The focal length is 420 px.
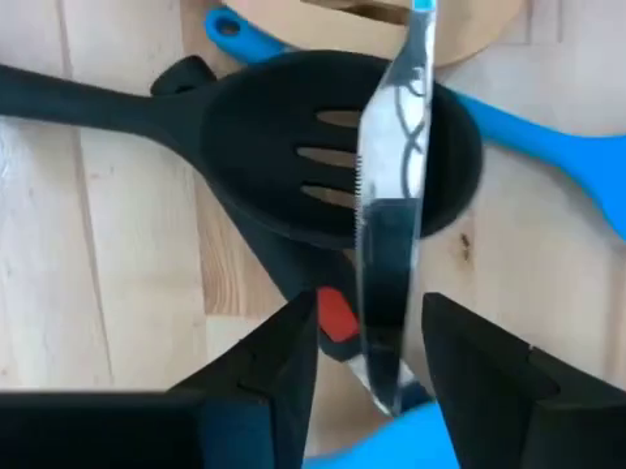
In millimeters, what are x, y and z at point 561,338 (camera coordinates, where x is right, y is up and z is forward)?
(95, -40, 157)

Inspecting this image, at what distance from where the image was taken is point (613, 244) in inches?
5.83

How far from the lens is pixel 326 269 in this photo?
14.2cm

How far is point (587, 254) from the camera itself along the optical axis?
0.492 ft

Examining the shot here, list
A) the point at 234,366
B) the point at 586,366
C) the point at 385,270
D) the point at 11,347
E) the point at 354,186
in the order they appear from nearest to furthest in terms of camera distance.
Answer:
the point at 234,366 → the point at 385,270 → the point at 354,186 → the point at 586,366 → the point at 11,347

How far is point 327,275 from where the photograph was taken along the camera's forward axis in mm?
142

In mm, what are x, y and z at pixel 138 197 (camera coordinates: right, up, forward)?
(-67, 14, 168)

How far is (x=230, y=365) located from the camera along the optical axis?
0.221ft

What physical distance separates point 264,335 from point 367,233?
0.04 m

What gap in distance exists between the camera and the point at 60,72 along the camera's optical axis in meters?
0.16

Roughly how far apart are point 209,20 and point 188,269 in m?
0.09

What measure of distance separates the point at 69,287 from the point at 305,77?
0.13 m

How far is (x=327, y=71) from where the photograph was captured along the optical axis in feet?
0.42

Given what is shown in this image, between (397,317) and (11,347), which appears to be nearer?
(397,317)

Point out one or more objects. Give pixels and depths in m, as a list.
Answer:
- black slotted spoon [304, 155]: 0.135 m
- small knife [390, 223]: 0.099 m

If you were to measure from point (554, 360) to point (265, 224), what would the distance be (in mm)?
85

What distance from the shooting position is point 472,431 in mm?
74

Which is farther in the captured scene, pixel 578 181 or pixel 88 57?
pixel 88 57
